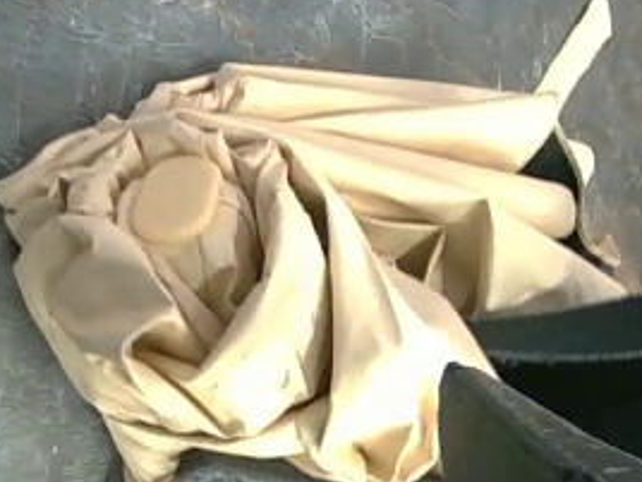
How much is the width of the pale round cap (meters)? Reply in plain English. Maybe 0.016 m.
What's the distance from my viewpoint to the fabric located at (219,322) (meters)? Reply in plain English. Roughly 0.177 m from the viewpoint.
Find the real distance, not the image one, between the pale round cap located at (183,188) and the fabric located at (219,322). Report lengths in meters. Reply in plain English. Around 0.027 m, point to point.
